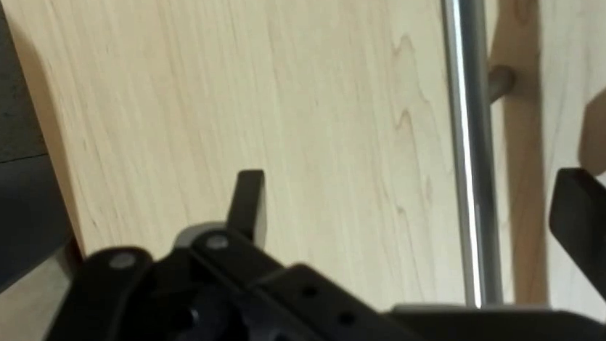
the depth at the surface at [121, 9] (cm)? about 35.1 centimeters
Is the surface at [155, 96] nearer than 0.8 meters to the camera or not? yes
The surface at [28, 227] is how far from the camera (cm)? about 68.4 centimeters
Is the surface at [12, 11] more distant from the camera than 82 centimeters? no
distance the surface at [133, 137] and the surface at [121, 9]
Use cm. about 9.1 centimeters
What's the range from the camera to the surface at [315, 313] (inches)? about 3.4 inches
